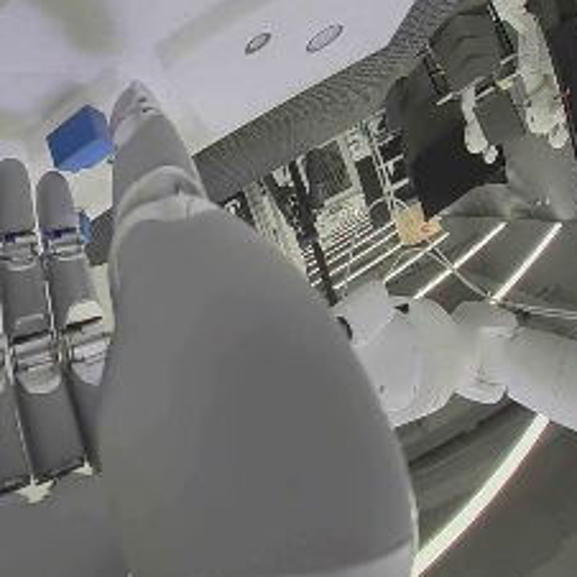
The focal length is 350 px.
- I need to know: is pixel column 34, row 121 nearer the camera than pixel column 389, row 179 is? (Y/N)
= Y
- Of pixel column 34, row 111 and pixel column 368, row 172, which one is farther from the camera?
= pixel column 368, row 172
- Using depth, how far is pixel column 315, row 49 from pixel column 34, row 111 (inches)?
= 6.0
- With pixel column 179, row 93 as zero, what's the depth of pixel column 315, row 49 (inches)?
= 1.4
- Work out how far pixel column 246, row 113 is from the camera's viewpoint. I need it in inches.
= 9.2
- How much is the distance from pixel column 368, row 172 to pixel column 34, row 121 (inches)?
= 167.1
